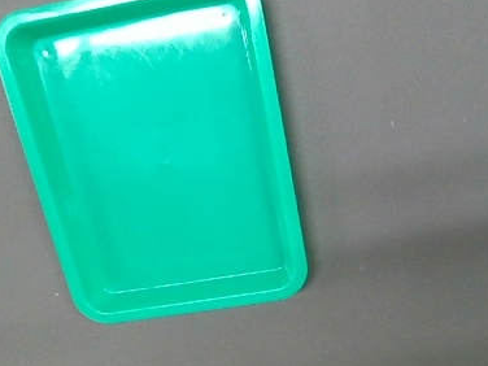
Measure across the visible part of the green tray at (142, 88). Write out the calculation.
Real span ≈ 26.3 cm
Edges: (34, 177), (282, 128)
Span in pixels = √((282 - 34)² + (177 - 128)²) = 253 px
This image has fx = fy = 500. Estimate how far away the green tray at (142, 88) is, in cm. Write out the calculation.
Distance from the camera = focal length · real span / span in pixels = 500 · 26.3 / 253 = 52.0 cm
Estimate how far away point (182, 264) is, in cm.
57.1
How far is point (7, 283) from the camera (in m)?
0.59
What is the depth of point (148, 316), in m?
0.56
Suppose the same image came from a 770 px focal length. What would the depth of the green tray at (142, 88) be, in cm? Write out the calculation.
Distance from the camera = focal length · real span / span in pixels = 770 · 26.3 / 253 = 80.0 cm
